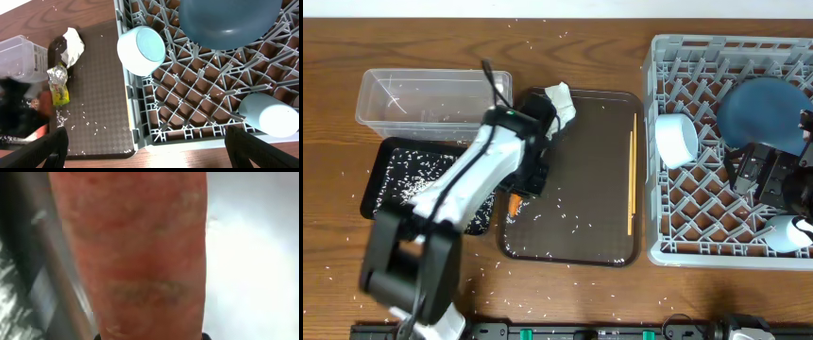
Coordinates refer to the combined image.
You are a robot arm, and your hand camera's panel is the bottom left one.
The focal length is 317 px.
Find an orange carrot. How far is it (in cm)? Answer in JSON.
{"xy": [126, 238], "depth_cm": 5.7}
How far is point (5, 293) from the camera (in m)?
0.17
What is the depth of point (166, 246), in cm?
6.0
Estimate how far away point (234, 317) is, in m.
0.17
